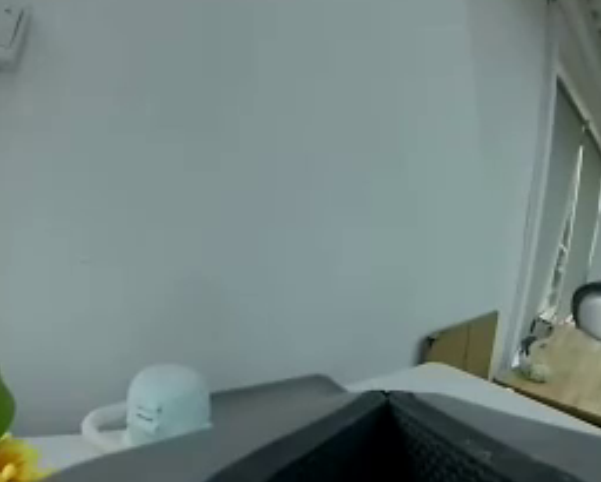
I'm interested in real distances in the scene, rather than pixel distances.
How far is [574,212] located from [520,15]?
98.73 inches

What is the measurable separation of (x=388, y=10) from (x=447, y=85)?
12.10 inches

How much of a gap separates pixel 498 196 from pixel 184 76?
1215 millimetres

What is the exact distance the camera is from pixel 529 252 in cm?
152.5

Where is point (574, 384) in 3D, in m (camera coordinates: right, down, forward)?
(1.168, 0.662, 1.216)

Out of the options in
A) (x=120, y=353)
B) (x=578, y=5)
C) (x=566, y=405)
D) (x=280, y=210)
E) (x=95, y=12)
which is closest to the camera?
(x=95, y=12)

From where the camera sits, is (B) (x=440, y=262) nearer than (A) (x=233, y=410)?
No

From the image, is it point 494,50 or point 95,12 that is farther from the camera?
point 494,50

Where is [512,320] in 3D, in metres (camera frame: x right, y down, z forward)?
(1.066, 0.426, 1.582)

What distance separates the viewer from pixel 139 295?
1.837ft

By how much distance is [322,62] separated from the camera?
0.67 meters

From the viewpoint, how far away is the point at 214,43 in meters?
0.55

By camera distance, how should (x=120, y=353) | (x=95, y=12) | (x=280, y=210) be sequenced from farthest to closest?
(x=280, y=210)
(x=120, y=353)
(x=95, y=12)

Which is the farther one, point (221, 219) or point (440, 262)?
point (440, 262)

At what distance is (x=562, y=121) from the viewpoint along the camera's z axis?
87.23 inches

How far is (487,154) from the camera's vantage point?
1137 millimetres

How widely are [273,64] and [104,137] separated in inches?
12.33

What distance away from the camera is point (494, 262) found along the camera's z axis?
1.32 meters

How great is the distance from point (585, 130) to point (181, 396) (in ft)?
12.84

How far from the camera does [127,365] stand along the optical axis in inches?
22.10

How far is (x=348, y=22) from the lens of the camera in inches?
26.79

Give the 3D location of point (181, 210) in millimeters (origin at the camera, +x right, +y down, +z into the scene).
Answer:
(-192, -48, 577)

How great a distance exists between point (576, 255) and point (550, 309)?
0.81 meters
